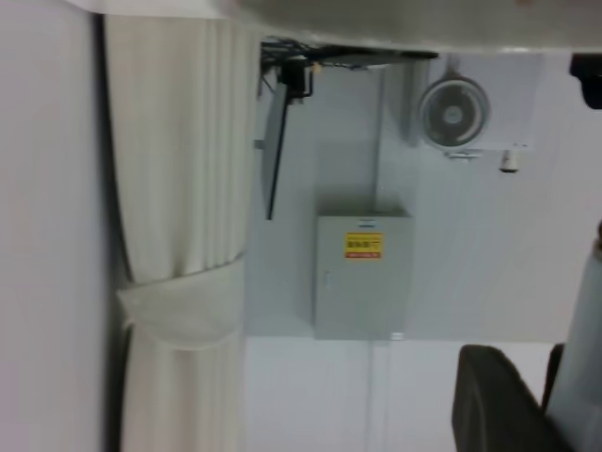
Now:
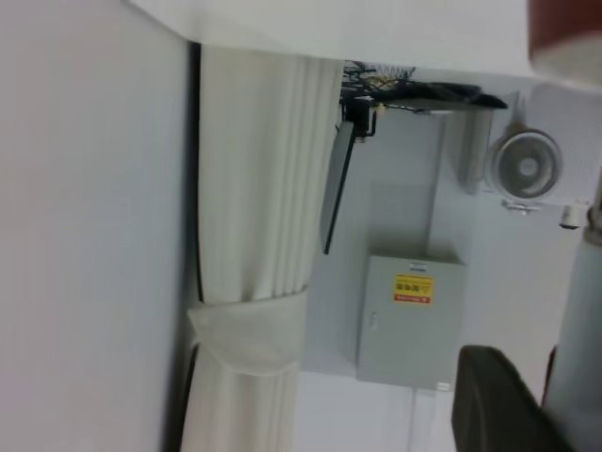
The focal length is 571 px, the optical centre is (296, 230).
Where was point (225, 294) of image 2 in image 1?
[155, 272]
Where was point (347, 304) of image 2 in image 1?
[300, 266]
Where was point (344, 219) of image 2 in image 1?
[291, 182]
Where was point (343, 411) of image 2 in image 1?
[304, 369]
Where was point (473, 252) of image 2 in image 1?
[419, 205]
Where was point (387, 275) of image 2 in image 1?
[337, 234]
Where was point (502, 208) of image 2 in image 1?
[444, 158]
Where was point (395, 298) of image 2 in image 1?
[346, 255]
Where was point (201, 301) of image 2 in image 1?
[131, 281]
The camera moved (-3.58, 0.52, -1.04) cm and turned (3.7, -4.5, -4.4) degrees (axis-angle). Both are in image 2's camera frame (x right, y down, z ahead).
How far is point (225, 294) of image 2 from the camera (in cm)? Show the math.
Same point in image 1: (155, 272)
Lens distortion: small
With the camera's turn undone = (155, 272) rotated by (-3.7, 4.5, 4.4) degrees = (197, 299)
Parallax in x = 197 - 225 = -28 px
Pixels from centre = 197 - 296 = -99 px
Depth = (focal length * move right - pixels from centre * move ahead) / parallax = (571 * (-3.58) - (-99) * (-1.04)) / (-28) = (-2044.18 - 102.96) / (-28) = -2147.14 / (-28) = 76.7 cm
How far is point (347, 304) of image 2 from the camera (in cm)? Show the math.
Same point in image 1: (300, 266)
Lens distortion: small
With the camera's turn undone = (300, 266) rotated by (-3.7, 4.5, 4.4) degrees = (341, 305)
Parallax in x = 341 - 347 = -6 px, too small to triangulate
Estimated depth ~ 374.4 cm
